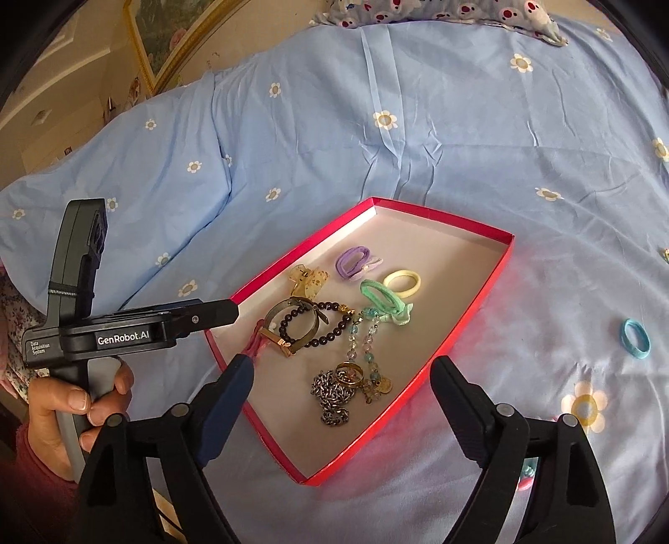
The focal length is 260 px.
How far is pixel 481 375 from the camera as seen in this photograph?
157 millimetres

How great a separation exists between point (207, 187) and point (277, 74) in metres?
0.40

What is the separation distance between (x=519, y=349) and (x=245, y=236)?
0.50 meters

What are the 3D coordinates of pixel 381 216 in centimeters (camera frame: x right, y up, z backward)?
(6.1, 10.2, -36.0)

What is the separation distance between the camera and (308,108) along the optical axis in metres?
0.49

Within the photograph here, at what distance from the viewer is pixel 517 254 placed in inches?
8.94

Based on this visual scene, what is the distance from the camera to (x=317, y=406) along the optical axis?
18.4 cm

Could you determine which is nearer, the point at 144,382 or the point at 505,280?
the point at 505,280

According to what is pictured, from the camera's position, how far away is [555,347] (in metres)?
0.14

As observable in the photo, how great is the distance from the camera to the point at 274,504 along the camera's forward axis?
0.417ft

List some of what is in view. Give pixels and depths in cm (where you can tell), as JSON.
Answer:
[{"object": "red tray", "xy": [493, 276], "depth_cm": 19.5}, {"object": "blue hair tie", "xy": [635, 338]}]

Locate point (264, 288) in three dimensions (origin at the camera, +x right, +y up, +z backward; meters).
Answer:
(-0.090, -0.001, -0.299)

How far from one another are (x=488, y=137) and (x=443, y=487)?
0.49m

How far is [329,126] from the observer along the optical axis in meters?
0.49

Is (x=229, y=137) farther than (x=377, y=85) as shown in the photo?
Yes

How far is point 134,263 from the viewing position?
20.67 inches

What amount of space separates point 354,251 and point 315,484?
232 millimetres

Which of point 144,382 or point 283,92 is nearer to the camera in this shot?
point 144,382
